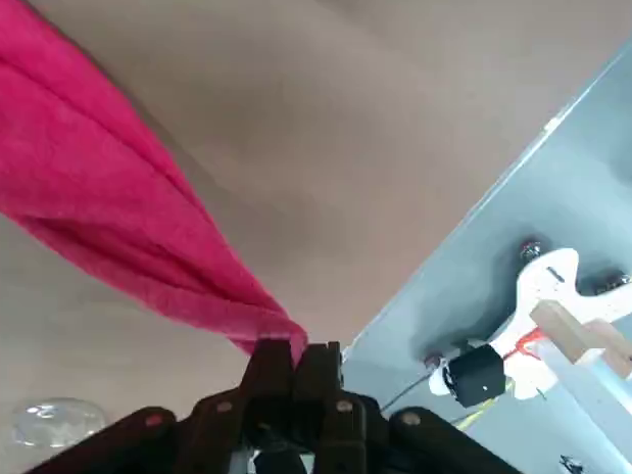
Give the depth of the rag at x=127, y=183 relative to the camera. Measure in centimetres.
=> The rag at x=127, y=183 sits about 20.6 cm away.
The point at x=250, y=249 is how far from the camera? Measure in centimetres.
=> About 26.6 cm.
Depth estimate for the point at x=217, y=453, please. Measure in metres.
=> Maybe 0.083 m.
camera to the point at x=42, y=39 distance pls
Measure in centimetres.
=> Approximately 17.2 cm.
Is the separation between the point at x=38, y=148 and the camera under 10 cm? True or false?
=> false
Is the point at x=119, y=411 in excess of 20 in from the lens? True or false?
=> false
